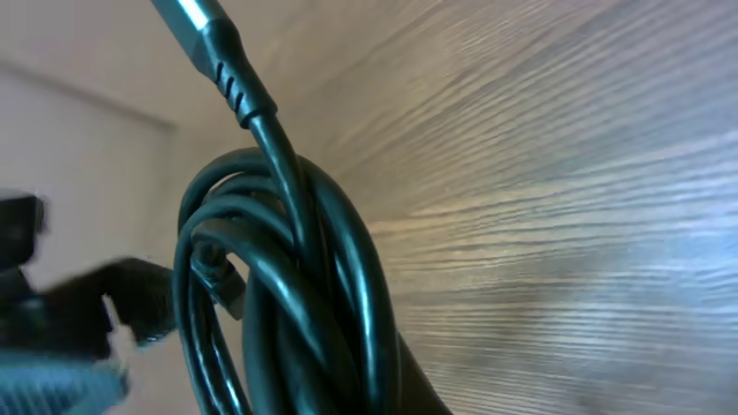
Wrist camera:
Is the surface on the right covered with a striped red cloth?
No, it's bare.

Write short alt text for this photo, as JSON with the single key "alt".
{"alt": "A coiled dark cable held up close to the camera, with a blurry wood-grain surface behind it"}

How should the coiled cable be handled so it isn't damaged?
Gently, without kinking or yanking it.

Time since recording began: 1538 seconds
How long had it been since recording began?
1538 seconds

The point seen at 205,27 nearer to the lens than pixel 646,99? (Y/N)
Y

